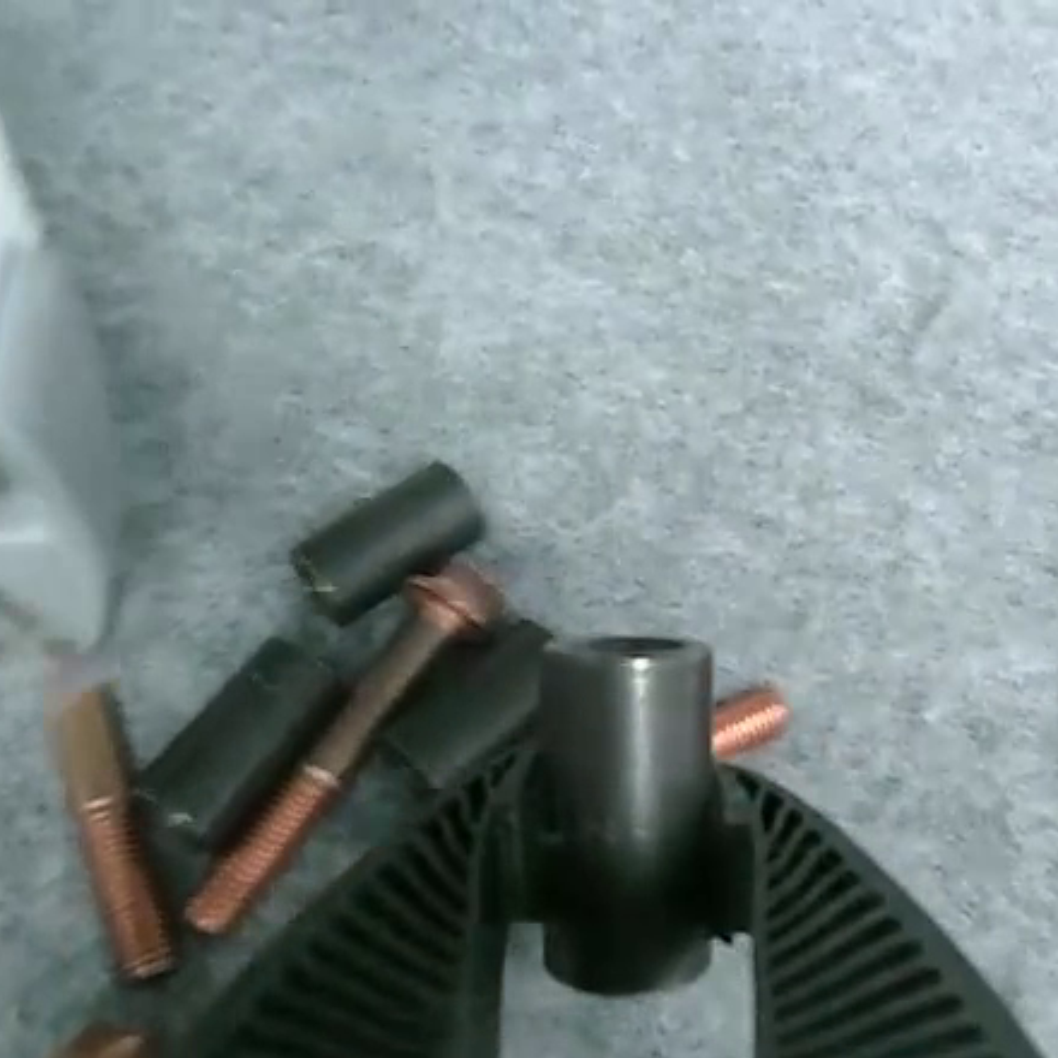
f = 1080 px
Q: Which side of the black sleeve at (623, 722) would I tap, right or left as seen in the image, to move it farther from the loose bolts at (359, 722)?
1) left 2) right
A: 1) left
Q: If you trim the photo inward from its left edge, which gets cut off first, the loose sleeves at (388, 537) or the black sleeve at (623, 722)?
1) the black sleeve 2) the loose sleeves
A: 2) the loose sleeves
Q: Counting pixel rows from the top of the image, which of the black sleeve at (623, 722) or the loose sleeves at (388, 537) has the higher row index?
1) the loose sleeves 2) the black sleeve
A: 2) the black sleeve
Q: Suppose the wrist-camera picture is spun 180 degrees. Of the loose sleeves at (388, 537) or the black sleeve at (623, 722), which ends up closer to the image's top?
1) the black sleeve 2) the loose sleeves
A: 1) the black sleeve
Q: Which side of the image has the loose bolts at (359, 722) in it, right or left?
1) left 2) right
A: 1) left
